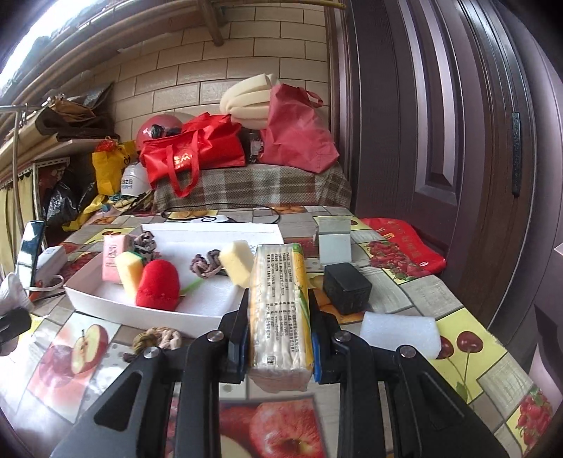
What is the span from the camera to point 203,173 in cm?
71.2

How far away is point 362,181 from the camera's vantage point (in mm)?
729

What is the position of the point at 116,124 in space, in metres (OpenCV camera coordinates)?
(-0.926, -0.656, 0.851)

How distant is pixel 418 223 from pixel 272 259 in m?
0.704

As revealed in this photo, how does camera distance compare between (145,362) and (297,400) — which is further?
(297,400)

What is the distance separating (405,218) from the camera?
70.5cm

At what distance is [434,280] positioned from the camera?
0.263 meters

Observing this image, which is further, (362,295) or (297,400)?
(362,295)

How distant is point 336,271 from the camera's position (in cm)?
26.8

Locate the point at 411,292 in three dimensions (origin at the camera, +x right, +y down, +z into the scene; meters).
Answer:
(0.185, 0.075, 0.256)

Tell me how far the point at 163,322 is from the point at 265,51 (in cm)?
122.8

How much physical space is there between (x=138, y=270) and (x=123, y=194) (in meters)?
0.797

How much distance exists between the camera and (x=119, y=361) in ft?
0.492

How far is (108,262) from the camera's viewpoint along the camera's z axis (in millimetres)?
246

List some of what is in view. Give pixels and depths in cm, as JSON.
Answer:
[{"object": "yellow sponge", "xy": [128, 278], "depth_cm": 22.4}, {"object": "yellow-green tissue pack", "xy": [280, 299], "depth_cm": 9.7}, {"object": "white foam block", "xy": [401, 333], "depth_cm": 17.8}, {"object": "grey knotted cloth", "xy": [206, 266], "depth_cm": 25.8}, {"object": "pink tissue pack", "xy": [110, 258], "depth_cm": 24.8}, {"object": "pale sponge", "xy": [239, 262], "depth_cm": 25.4}]

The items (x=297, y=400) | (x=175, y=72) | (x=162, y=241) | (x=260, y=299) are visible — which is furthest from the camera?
(x=175, y=72)

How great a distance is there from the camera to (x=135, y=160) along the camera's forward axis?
2.800ft

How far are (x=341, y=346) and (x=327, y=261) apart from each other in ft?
0.931
